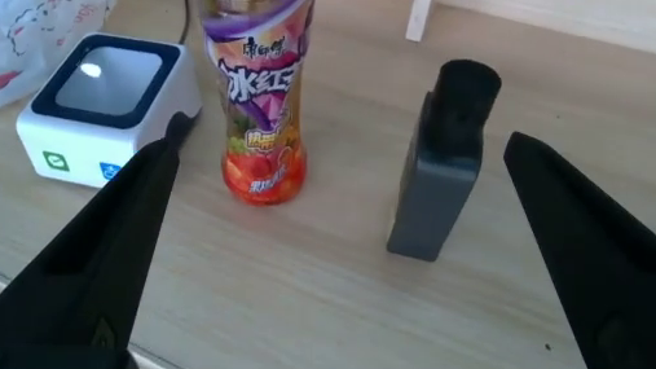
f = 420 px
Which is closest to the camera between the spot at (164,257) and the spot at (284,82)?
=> The spot at (284,82).
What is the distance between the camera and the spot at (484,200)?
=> 34.1 cm.
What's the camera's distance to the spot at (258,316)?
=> 27.4 cm.
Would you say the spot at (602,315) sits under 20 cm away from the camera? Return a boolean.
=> True
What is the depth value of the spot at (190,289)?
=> 28.2 cm.
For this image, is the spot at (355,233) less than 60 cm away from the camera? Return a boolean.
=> True
